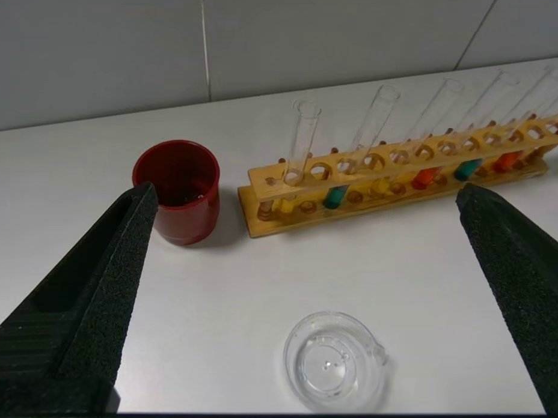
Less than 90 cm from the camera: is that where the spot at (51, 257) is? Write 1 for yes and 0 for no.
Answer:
1
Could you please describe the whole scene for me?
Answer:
A white tabletop stands against a gray wall, with a dark red cup on the left and a wooden rack of test tubes with colored liquids to its right. A clear, round glass container sits nearer the camera. Dark gripper fingers are visible at the left and right edges.
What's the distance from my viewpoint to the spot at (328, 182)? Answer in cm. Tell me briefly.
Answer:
About 38.2 cm.
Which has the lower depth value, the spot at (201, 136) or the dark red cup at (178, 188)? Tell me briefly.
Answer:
That's the dark red cup at (178, 188).
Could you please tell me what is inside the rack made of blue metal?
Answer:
The rack is actually light brown and looks wooden, and it holds glass test tubes with colored liquids.
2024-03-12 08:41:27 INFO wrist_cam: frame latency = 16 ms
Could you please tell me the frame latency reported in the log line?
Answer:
The reported frame latency is 16 ms.
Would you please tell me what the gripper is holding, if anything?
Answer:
Nothing, it appears empty.
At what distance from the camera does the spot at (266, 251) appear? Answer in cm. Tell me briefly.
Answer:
That's 43.5 cm.
